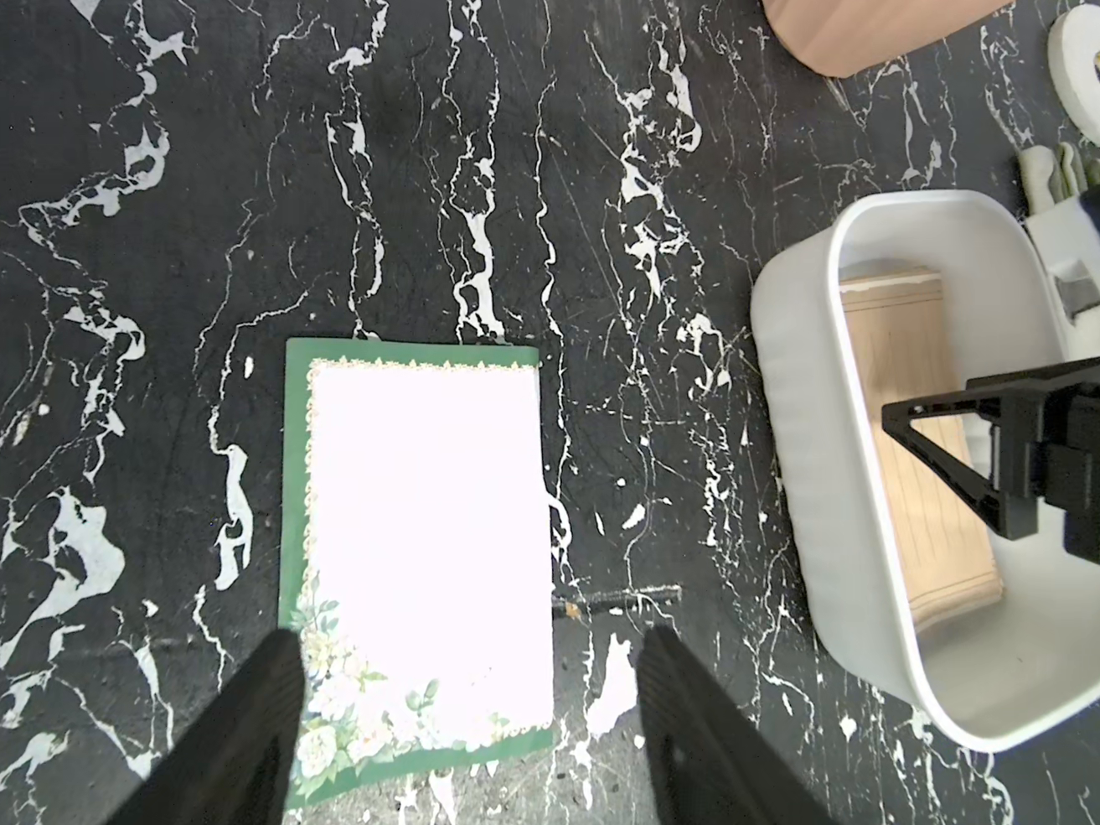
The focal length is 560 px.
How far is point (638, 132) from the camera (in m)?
0.319
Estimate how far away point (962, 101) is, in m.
0.420
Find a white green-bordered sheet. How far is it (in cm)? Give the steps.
Pixel: (416, 577)
Opposite edges: (282, 572), (550, 568)
Span in pixels = sqrt((550 - 282)^2 + (572 - 568)^2) = 268 px
Real span ≈ 11.7 cm
Distance from the camera = focal length * real span / span in pixels = 560 * 11.7 / 268 = 24.4 cm
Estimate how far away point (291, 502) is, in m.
0.230
